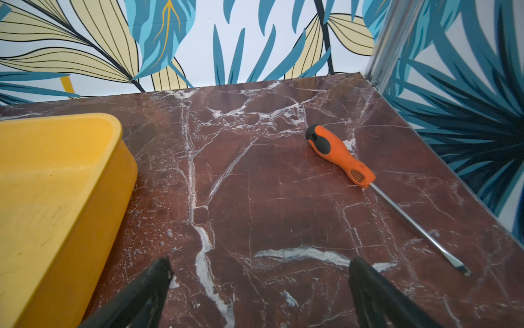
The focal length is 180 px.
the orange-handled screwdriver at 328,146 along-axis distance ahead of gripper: 16 cm
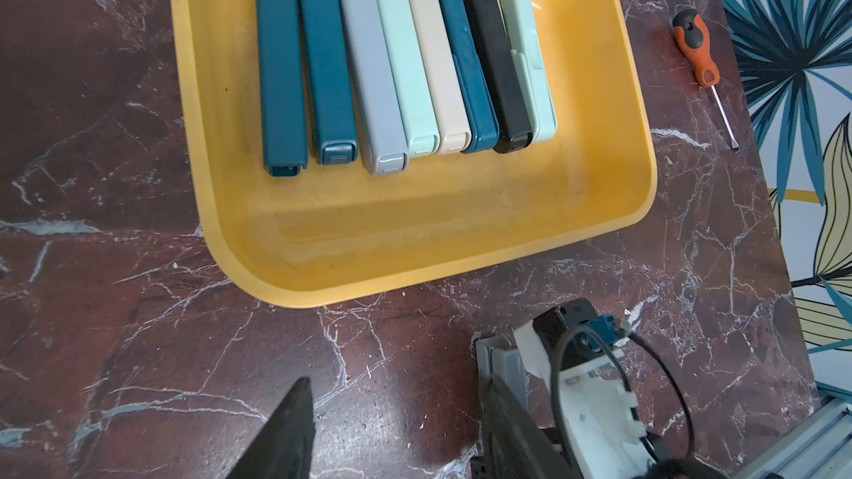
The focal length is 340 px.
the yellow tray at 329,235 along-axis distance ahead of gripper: 15 cm
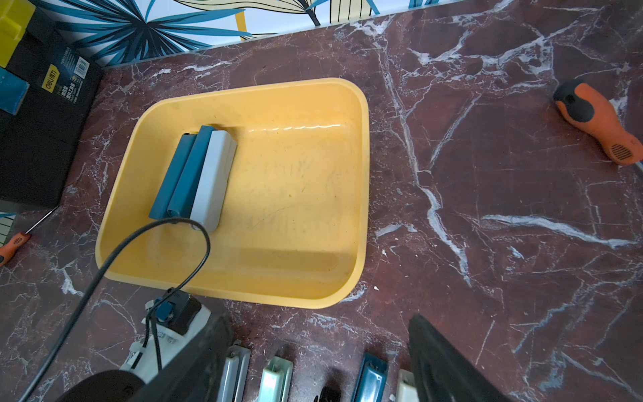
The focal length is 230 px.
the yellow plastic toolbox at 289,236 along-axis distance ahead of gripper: 19 cm
